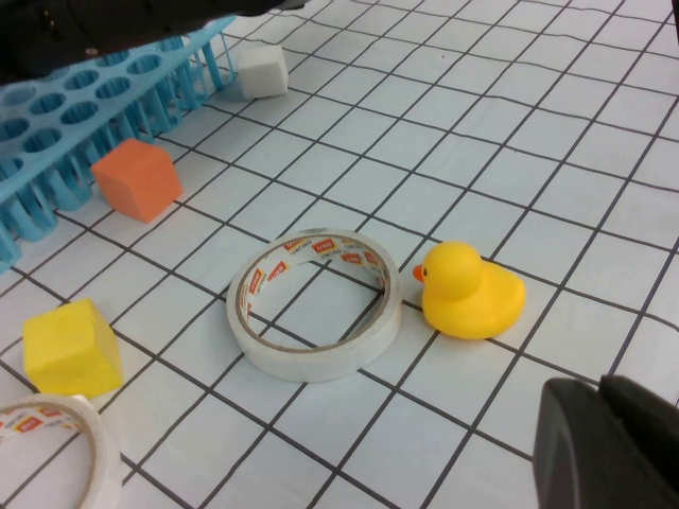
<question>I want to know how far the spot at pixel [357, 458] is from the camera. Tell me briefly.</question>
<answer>Roughly 11.2 inches.</answer>
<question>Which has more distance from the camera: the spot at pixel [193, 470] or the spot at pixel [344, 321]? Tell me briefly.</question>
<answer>The spot at pixel [344, 321] is further.</answer>
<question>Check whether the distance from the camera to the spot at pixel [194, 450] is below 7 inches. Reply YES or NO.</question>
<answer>NO.</answer>
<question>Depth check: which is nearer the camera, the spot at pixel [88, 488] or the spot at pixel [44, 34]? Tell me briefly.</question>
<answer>Looks like the spot at pixel [88, 488].</answer>
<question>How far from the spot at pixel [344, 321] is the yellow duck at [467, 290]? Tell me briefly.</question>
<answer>About 2.8 inches.</answer>
